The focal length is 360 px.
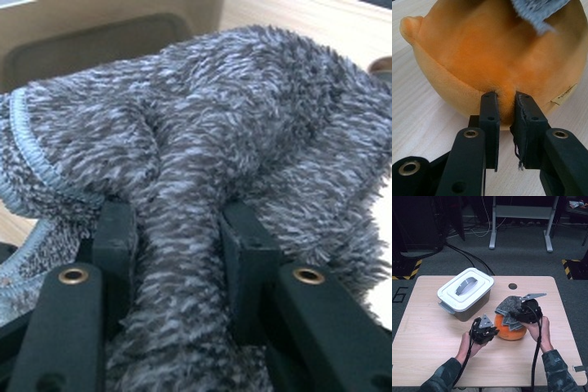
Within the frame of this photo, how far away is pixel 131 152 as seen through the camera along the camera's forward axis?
0.290ft

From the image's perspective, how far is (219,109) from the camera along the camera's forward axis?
9.6 cm

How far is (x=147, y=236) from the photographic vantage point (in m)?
0.084

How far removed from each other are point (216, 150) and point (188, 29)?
201 millimetres

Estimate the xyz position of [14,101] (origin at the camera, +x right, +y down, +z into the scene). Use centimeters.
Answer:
(-4.8, -2.5, 8.7)

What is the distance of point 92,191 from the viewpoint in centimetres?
8.6

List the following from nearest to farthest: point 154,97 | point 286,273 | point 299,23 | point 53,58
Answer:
point 286,273 → point 154,97 → point 53,58 → point 299,23

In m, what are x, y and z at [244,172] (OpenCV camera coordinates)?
(0.012, -0.006, 0.096)

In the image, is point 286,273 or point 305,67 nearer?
point 286,273

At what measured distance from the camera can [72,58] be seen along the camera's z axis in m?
0.248

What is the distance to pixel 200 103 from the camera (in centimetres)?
9.7

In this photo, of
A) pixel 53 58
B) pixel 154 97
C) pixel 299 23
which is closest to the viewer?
pixel 154 97

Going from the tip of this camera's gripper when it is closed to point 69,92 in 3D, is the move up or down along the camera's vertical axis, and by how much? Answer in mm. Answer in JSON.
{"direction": "up", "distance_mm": 35}

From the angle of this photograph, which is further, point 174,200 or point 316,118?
point 316,118

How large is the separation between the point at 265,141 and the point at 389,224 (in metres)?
0.196

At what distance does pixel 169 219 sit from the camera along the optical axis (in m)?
0.085

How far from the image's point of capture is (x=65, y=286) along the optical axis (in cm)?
6.3

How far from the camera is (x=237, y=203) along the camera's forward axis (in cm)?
9.5

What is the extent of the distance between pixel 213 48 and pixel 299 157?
0.042m

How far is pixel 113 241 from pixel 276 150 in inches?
2.25

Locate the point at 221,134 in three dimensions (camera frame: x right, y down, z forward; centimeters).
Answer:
(0.6, -1.6, 9.3)

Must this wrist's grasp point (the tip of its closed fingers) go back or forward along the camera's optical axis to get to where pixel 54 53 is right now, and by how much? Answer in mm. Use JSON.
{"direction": "forward", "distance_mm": 128}

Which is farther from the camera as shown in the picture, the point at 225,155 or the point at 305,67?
the point at 305,67

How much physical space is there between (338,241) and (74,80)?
86 mm

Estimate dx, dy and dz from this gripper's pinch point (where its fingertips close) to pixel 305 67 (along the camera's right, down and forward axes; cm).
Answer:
(4.2, -4.5, 0.2)

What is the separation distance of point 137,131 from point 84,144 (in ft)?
0.047

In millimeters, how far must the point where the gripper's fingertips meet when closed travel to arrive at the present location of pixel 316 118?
55
